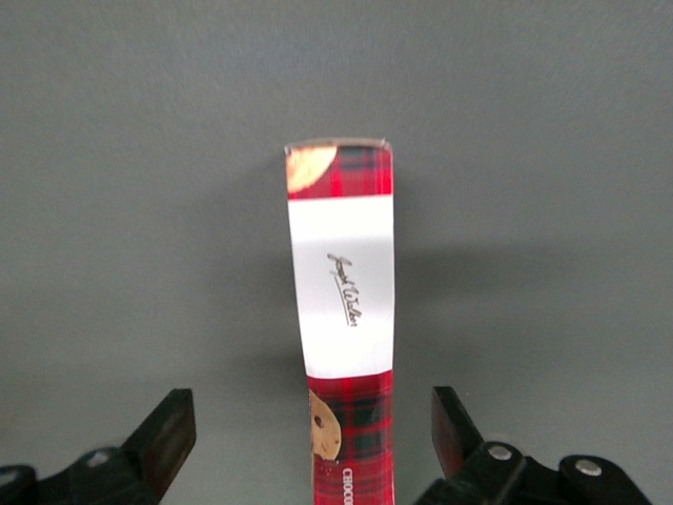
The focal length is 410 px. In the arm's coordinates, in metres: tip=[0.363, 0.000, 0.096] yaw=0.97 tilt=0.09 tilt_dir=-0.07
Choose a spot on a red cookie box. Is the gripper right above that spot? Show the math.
Red cookie box: pixel (342, 284)
Spot straight below the gripper: (309, 374)
Gap right in the picture ≈ 0.014 m
Gap up in the picture ≈ 0.040 m
Picture right, in the arm's axes = (cos(yaw), sin(yaw)) = (cos(0.97), sin(0.97)) = (0.565, 0.825)
Picture up, in the arm's axes = (-sin(yaw), cos(yaw)) = (-0.825, 0.565)
Move = gap right × picture right + gap up × picture up = 0.014 × (0.565, 0.825) + 0.040 × (-0.825, 0.565) = (-0.025, 0.034) m
New position = tip + move = (0.363, 0.000) + (-0.025, 0.034) = (0.338, 0.034) m
Distance to move = √((-0.025)² + 0.034²) = 0.042 m
Lined up (within 0.02 m)? 0.042 ≥ 0.02, so no
